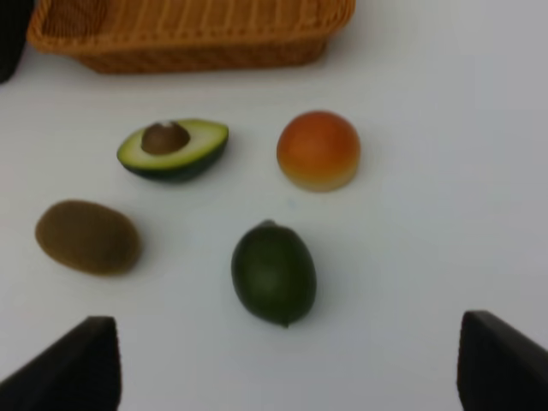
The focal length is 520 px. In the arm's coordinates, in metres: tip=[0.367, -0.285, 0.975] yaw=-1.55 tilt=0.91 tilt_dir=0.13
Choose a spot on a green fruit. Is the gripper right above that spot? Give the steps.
Green fruit: pixel (272, 265)
Spot straight below the gripper: below the image
Offset right in the image ≈ -0.022 m
Offset up in the image ≈ 0.094 m
Image right, in the arm's axes = (cos(yaw), sin(yaw)) = (cos(-1.55), sin(-1.55)) = (0.021, -1.000)
Image up, in the arm's axes = (-sin(yaw), cos(yaw)) = (1.000, 0.021)
Move = offset right · image right + offset up · image up = -0.022 · (0.021, -1.000) + 0.094 · (1.000, 0.021) = (0.094, 0.024) m
Target = tip + move = (0.367, -0.285) + (0.094, 0.024) = (0.461, -0.261) m
Length of the move = √(0.094² + 0.024²) = 0.097 m
Lined up (within 0.02 m)? 0.097 ≥ 0.02, so no
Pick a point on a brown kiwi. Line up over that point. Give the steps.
Brown kiwi: pixel (86, 235)
Spot straight below the gripper: below the image
Offset right in the image ≈ -0.155 m
Offset up in the image ≈ 0.130 m
Image right, in the arm's axes = (cos(yaw), sin(yaw)) = (cos(-1.55), sin(-1.55)) = (0.021, -1.000)
Image up, in the arm's axes = (-sin(yaw), cos(yaw)) = (1.000, 0.021)
Move = offset right · image right + offset up · image up = -0.155 · (0.021, -1.000) + 0.130 · (1.000, 0.021) = (0.127, 0.158) m
Target = tip + move = (0.367, -0.285) + (0.127, 0.158) = (0.494, -0.127) m
Length of the move = √(0.127² + 0.158²) = 0.203 m
Lined up before the move (within 0.02 m)? 0.203 ≥ 0.02, so no
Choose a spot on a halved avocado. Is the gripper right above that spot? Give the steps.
Halved avocado: pixel (194, 141)
Spot straight below the gripper: below the image
Offset right in the image ≈ -0.087 m
Offset up in the image ≈ 0.216 m
Image right, in the arm's axes = (cos(yaw), sin(yaw)) = (cos(-1.55), sin(-1.55)) = (0.021, -1.000)
Image up, in the arm's axes = (-sin(yaw), cos(yaw)) = (1.000, 0.021)
Move = offset right · image right + offset up · image up = -0.087 · (0.021, -1.000) + 0.216 · (1.000, 0.021) = (0.214, 0.092) m
Target = tip + move = (0.367, -0.285) + (0.214, 0.092) = (0.581, -0.193) m
Length of the move = √(0.214² + 0.092²) = 0.233 m
Lined up (within 0.02 m)? 0.233 ≥ 0.02, so no
